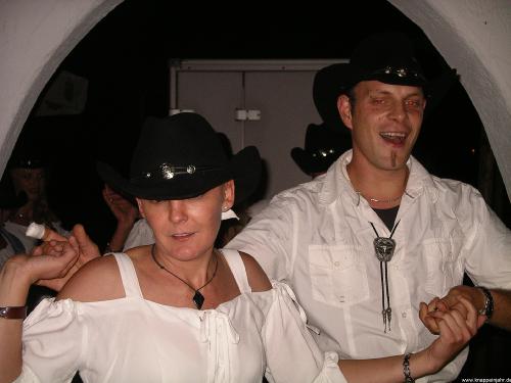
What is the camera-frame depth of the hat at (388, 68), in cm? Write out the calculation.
Edge pixels: (313, 100), (456, 71)
True size across the view ≈ 30.2 cm
Size in pixels = √((456 − 313)² + (100 − 71)²) = 146 px
Focal length ≈ 1060 px
Distance = focal length × true size / size in pixels = 1060 × 30.2 / 146 = 219.3 cm
